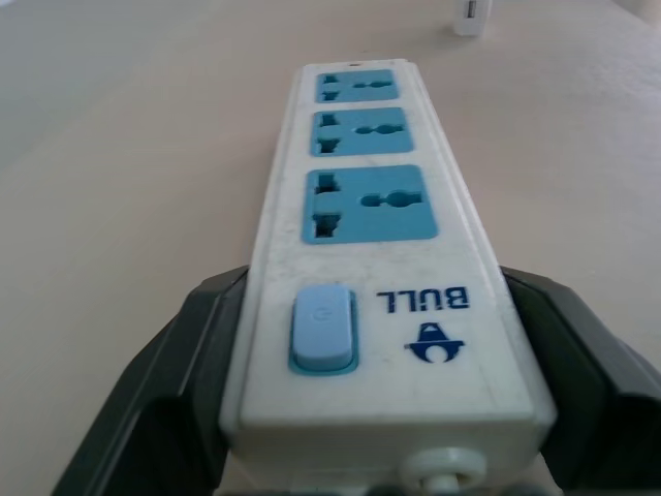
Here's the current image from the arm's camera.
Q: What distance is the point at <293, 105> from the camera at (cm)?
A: Its depth is about 14.9 cm.
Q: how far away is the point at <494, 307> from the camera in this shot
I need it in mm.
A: I'd say 74 mm.
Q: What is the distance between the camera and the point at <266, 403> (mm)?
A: It's roughly 65 mm from the lens.
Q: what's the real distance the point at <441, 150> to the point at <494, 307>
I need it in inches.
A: roughly 2.3 in
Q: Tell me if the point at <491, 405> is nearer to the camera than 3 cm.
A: Nope.
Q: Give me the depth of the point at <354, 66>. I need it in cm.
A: Looks like 17.0 cm.
